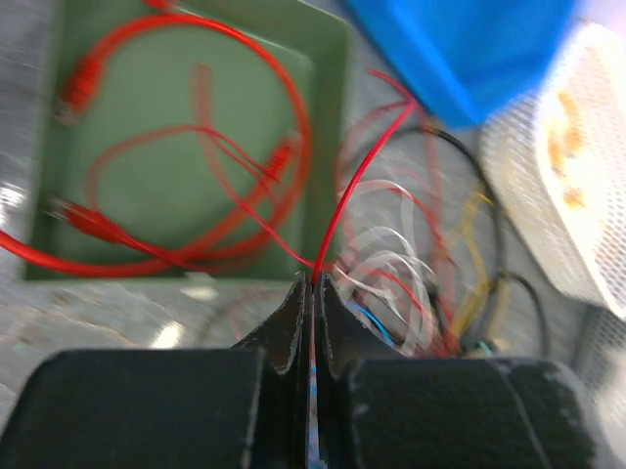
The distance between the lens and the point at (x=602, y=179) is fifty-nine centimetres.
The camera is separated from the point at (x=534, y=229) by forty-six centimetres.
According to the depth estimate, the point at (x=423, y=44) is thirty-three centimetres from the camera.
